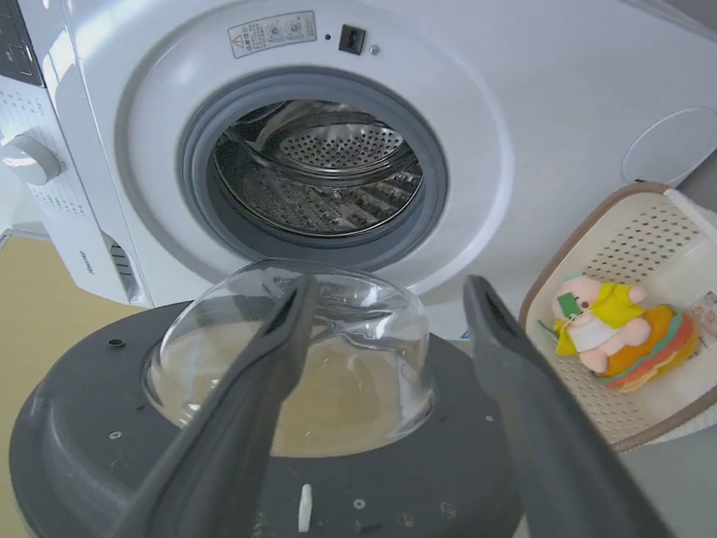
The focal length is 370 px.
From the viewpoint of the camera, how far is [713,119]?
1.242 ft

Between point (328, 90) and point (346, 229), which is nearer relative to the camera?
point (328, 90)

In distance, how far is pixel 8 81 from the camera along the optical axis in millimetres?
369

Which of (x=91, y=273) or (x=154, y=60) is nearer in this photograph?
(x=154, y=60)

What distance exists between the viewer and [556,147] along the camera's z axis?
1.330 ft

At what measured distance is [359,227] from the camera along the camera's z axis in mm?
560

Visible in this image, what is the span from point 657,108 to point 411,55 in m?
0.279

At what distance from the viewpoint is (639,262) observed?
0.478 metres

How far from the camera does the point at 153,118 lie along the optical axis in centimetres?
39.9

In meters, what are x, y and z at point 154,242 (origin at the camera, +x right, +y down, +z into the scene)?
(-0.282, -0.037, 0.526)

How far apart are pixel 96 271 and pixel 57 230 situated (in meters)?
0.090

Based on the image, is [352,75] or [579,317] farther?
[579,317]

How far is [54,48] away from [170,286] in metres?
0.342

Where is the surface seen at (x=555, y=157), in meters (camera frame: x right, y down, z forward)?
(0.232, -0.132, 0.415)

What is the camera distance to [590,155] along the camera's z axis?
0.414 m

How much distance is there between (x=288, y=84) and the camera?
0.369m

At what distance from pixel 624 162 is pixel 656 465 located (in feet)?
1.298

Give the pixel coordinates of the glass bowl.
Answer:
(355,351)
